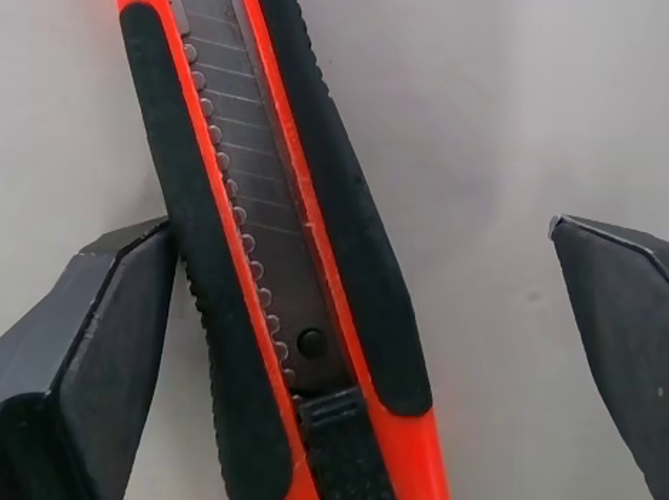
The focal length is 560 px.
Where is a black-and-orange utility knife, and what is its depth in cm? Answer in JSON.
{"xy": [321, 393], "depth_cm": 8.8}
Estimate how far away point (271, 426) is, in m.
0.084
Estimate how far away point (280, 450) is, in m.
0.083
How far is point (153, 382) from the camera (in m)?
0.085
